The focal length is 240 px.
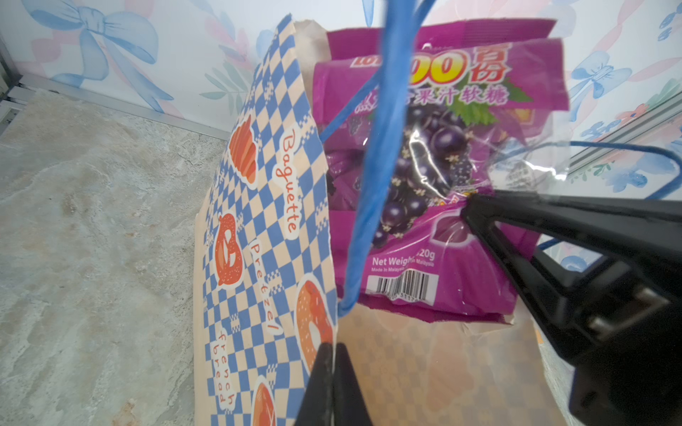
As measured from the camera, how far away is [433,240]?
0.14m

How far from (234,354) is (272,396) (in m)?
0.06

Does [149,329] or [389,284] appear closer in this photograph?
[389,284]

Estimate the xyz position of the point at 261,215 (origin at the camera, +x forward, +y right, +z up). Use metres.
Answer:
(0.155, -0.049, 0.000)

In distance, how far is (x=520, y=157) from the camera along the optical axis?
0.12 meters

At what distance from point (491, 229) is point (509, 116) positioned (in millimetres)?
55

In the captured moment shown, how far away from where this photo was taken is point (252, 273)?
0.529 ft

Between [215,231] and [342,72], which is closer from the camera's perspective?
[342,72]

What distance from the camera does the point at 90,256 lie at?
28.0cm

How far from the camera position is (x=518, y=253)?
11.8 cm

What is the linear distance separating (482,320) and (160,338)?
0.33 meters

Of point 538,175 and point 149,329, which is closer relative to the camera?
point 538,175

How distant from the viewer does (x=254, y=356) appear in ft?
0.50

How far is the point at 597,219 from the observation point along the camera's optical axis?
0.10 metres

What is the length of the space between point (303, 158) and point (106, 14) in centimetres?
42.2

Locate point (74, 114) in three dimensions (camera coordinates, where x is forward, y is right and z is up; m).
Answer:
(0.346, -0.380, 0.139)

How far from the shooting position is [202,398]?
0.717 feet
